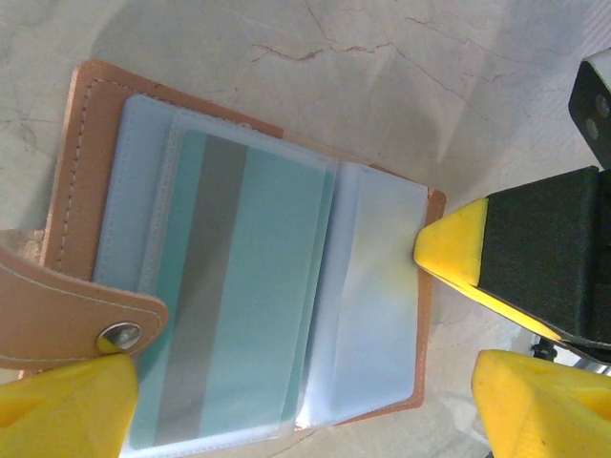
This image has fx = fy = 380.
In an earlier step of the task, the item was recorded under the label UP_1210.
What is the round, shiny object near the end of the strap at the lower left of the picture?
It is a metal snap fastener.
Could you figure out which of the surface at [130, 150] and the surface at [360, 297] is farther away? Use a full sentence.
Depth comparison of the surface at [130, 150] and the surface at [360, 297]: the farther is the surface at [360, 297].
Say which is nearer to the lens: the card holder near [81, 181] or the teal credit card near [248, 306]. Use a full sentence.
In this photo, of the card holder near [81, 181] and the teal credit card near [248, 306], the one closer to the camera is the card holder.
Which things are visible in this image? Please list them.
Card holder, teal card, yellow-and-black gripper parts, cracked grey surface
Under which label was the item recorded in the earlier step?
The item was recorded under the label UP_1210.
From where this photo was taken, how far away is the surface at [73, 61], in m? Use a full sentence.
In this image, the depth of the surface at [73, 61] is roughly 0.087 metres.
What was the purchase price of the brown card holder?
Cannot be determined from the photo
